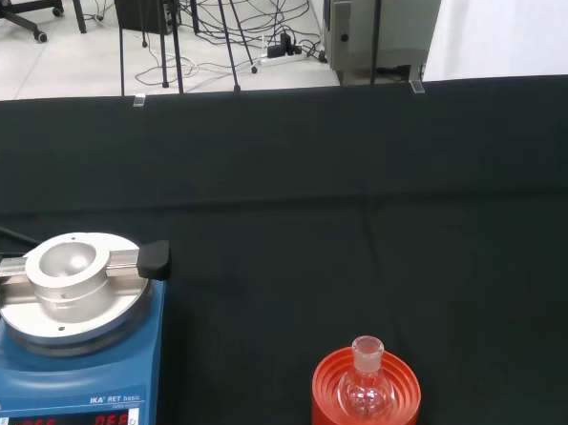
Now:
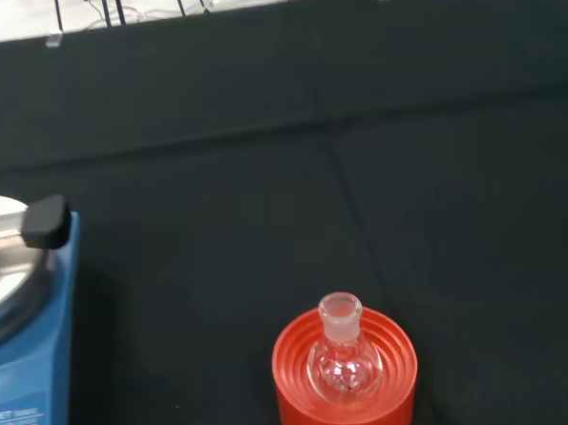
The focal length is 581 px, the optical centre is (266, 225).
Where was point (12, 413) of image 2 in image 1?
[122, 397]
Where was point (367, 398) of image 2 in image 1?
[380, 418]
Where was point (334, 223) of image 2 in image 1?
[364, 282]
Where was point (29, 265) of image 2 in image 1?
[137, 290]
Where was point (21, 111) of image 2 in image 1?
[114, 161]
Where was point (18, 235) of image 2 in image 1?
[133, 267]
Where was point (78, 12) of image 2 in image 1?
[137, 58]
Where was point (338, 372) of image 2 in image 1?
[361, 396]
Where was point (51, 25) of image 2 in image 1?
[112, 69]
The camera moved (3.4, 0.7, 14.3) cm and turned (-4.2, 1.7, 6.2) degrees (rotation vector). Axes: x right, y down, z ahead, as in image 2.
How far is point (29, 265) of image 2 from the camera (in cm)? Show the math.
In image 1: (137, 290)
Lens distortion: small
Without the rotation = (137, 290) rotated by (4.2, -1.7, -6.2) degrees = (125, 262)
Disparity in x = 125 - 29 = 96 px
Pixels from centre = 125 - 266 = -141 px
Depth = (focal length * move right - pixels from centre * move ahead) / disparity = (581 * 3.4 - (-141) * 14.3) / 96 = (1975.4 - (-2016.3)) / 96 = 3991.7 / 96 = 41.6 cm
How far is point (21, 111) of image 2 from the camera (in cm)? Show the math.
In image 1: (114, 161)
Lens distortion: small
Without the rotation = (114, 161) rotated by (4.2, -1.7, -6.2) degrees = (85, 135)
Disparity in x = 85 - 21 = 64 px
Pixels from centre = 85 - 266 = -181 px
Depth = (focal length * move right - pixels from centre * move ahead) / disparity = (581 * 3.4 - (-181) * 14.3) / 64 = (1975.4 - (-2588.3)) / 64 = 4563.7 / 64 = 71.3 cm
